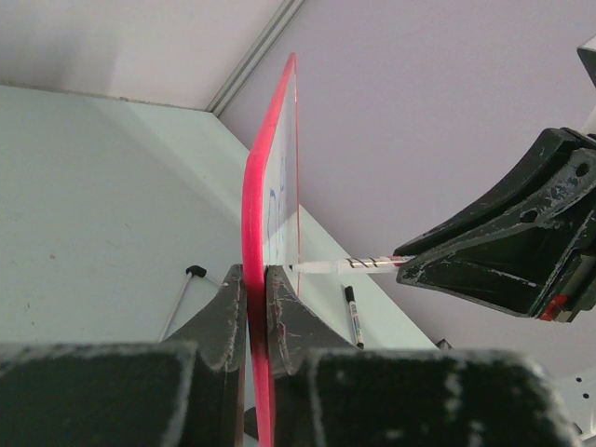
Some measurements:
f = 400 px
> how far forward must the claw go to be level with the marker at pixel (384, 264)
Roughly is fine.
6cm
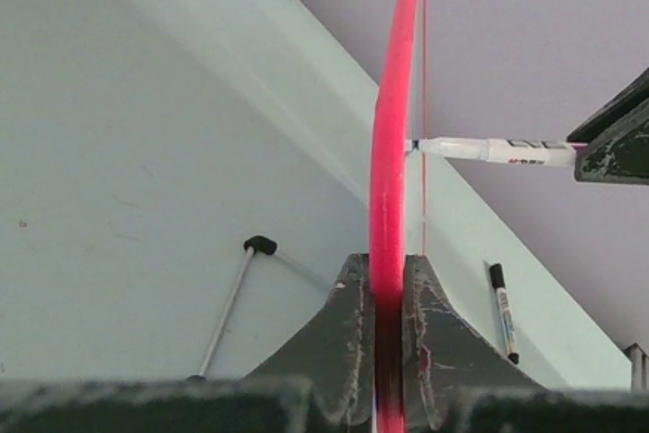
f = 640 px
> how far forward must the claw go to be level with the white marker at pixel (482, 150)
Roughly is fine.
10cm
